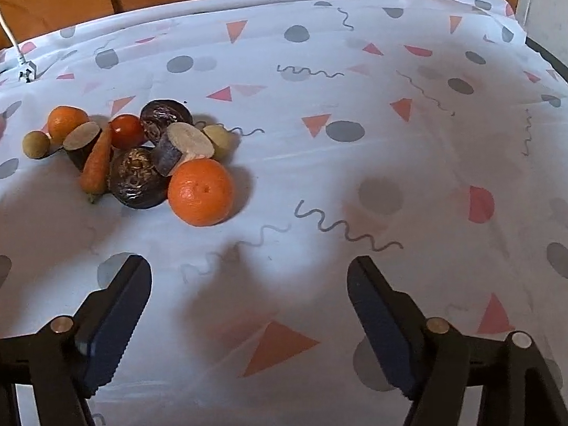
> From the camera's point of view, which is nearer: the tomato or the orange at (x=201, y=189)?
The orange
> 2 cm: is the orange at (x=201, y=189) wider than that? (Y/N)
Y
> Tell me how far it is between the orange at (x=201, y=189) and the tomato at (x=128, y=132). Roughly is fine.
Approx. 10 cm
